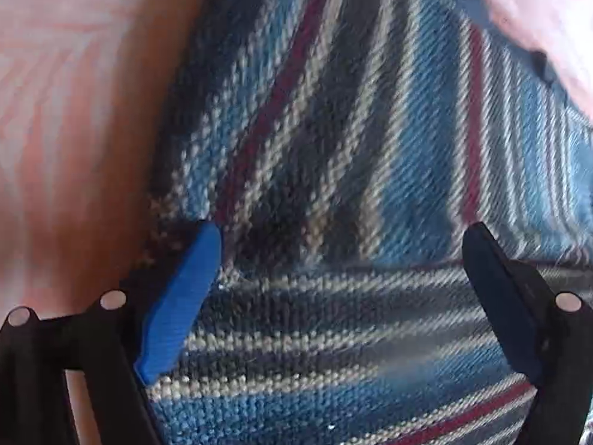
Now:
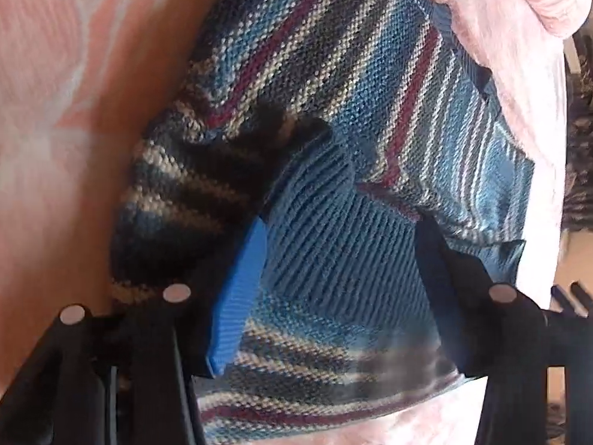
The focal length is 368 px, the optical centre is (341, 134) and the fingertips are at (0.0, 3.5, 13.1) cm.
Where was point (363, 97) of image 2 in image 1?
[414, 153]
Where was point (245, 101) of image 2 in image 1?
[232, 231]
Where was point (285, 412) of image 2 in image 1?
out of view
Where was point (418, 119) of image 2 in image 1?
[489, 151]
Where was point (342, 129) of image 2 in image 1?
[397, 208]
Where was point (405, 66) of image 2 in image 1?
[456, 89]
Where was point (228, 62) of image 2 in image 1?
[198, 186]
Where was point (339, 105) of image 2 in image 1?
[384, 178]
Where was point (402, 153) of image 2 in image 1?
[482, 204]
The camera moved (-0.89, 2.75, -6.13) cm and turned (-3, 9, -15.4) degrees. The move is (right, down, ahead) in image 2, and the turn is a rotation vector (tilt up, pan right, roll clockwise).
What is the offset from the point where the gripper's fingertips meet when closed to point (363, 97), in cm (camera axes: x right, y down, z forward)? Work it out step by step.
Match in image 1: (414, 153)
Lens distortion: small
Corrected for the turn = (414, 153) rotated by (3, -9, 15.4) degrees = (351, 144)
Disparity in y = 144 - 97 = 47 px
Pixels from centre = 144 - 134 = 10 px
Depth = (focal length * move down - pixels from centre * move ahead) / disparity = (368 * 2.75 - 10 * (-6.13)) / 47 = (1012 - (-61.3)) / 47 = 1073.3 / 47 = 22.8 cm
Right of the camera = (x - centre x) * depth / focal length = (363 - 341) * 22.8 / 368 = 1.4 cm
Down from the camera = (y - centre y) * depth / focal length = (97 - 134) * 22.8 / 368 = -2.3 cm
Offset = (right, down, depth) - fingertips = (1.4, -2.3, 22.8) - (0.0, 3.5, 13.1) = (1.4, -5.8, 9.7) cm
If I closed now, would that point be between the fingertips? no
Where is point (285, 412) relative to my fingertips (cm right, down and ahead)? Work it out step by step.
Match in image 1: out of view, so can't triangulate
Depth by eye ≈ 16.6 cm
Right of the camera ≈ -3.2 cm
Down from the camera ≈ 16.1 cm
Offset = (right, down, depth) - fingertips = (-3.2, 16.1, 16.6) - (0.0, 3.5, 13.1) = (-3.2, 12.6, 3.5) cm
If I closed now, would that point be between the fingertips? no
